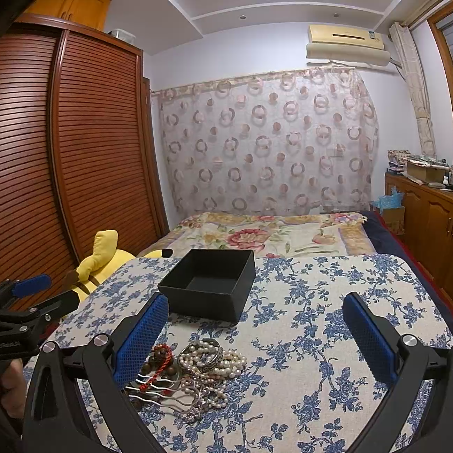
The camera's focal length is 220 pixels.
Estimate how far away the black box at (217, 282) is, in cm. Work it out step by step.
Actual size ≈ 14.6 cm
Edge pixels: (165, 275), (251, 288)
Apparent size = √((251 - 165)² + (288 - 275)²) = 87 px
Depth = focal length · actual size / apparent size = 220 · 14.6 / 87 = 36.9 cm
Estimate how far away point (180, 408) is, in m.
0.170
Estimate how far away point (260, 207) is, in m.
2.277
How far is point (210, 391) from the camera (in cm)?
19.2
